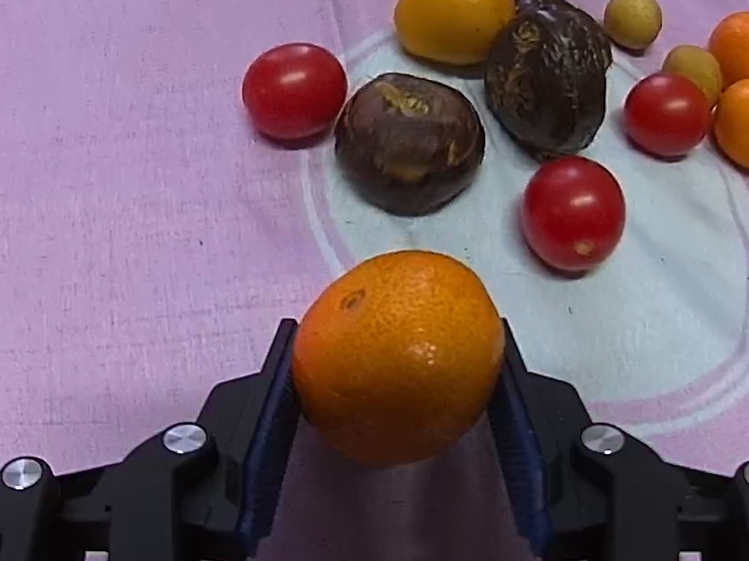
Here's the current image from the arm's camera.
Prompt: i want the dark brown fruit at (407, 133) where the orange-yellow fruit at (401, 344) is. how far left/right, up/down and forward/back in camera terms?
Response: 2mm left, then 42mm down, then 52mm back

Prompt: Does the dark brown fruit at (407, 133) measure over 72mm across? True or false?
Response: false

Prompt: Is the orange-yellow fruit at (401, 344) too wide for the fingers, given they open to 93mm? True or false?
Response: false

